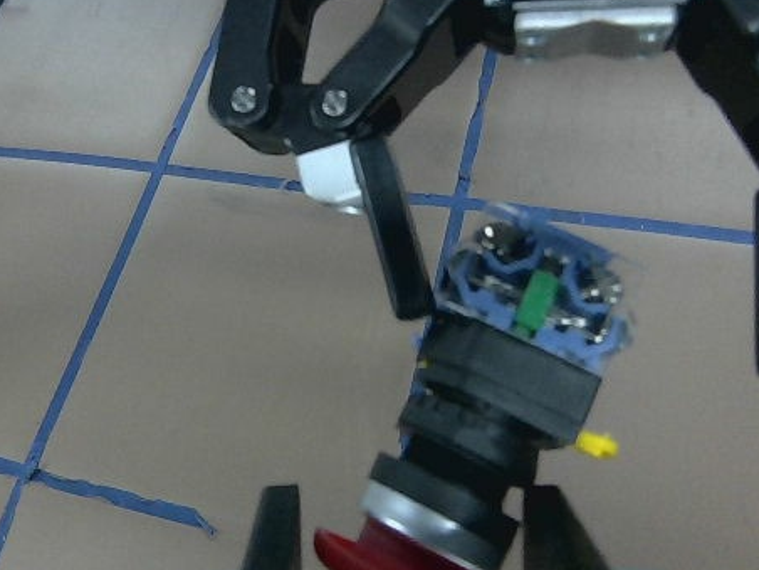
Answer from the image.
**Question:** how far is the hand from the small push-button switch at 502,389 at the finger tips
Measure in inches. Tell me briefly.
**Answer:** Straight-line range from the fingertips to the small push-button switch at 502,389: 1.5 inches.

